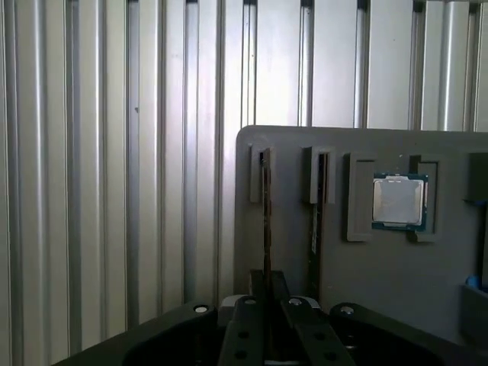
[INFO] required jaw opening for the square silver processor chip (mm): 31
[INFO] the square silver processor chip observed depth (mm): 195
